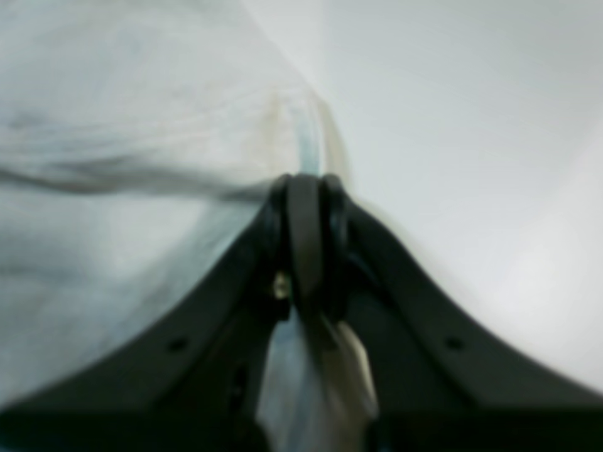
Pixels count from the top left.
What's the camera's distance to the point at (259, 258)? Approx. 8.3 cm
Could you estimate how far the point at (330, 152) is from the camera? Approx. 11.6 cm
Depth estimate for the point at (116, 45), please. Approx. 12.2 cm
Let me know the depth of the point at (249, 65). Approx. 11.8 cm
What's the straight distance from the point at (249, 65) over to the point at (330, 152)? Approx. 4.1 cm
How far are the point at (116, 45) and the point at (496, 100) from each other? Approx. 13.4 cm
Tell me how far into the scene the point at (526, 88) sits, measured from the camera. Approx. 11.7 cm
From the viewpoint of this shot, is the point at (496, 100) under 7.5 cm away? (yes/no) No
